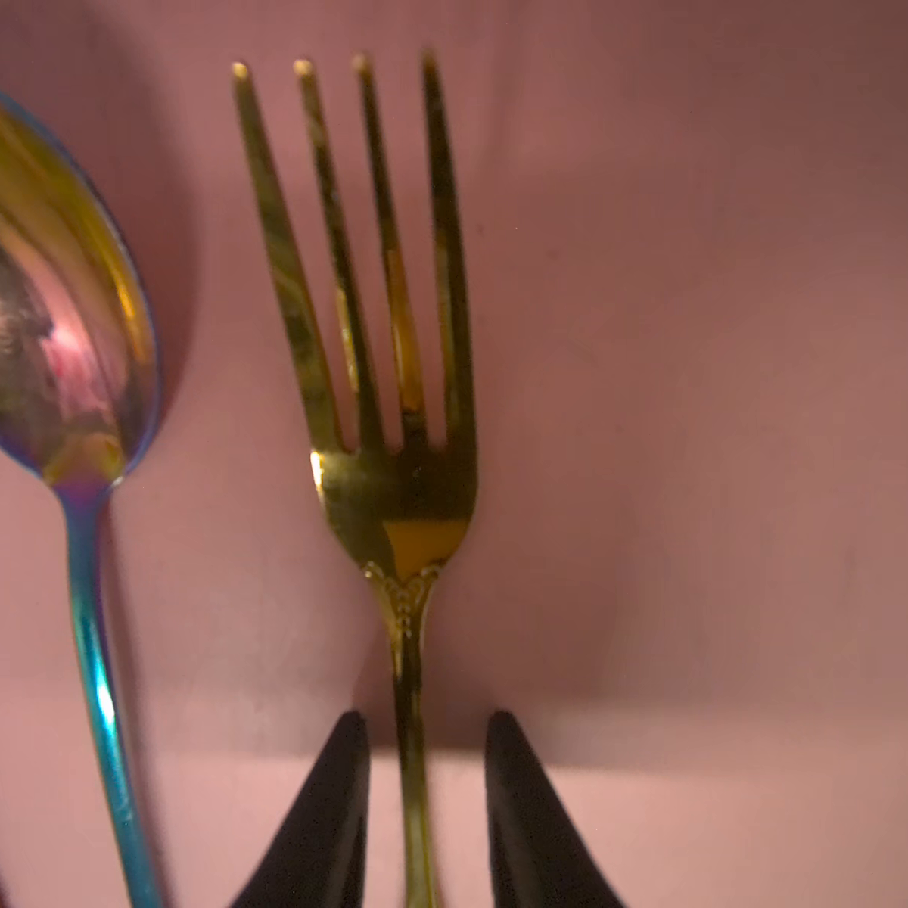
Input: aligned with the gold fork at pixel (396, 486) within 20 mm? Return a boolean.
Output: false
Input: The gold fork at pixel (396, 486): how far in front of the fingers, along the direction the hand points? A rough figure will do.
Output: approx. 8 mm
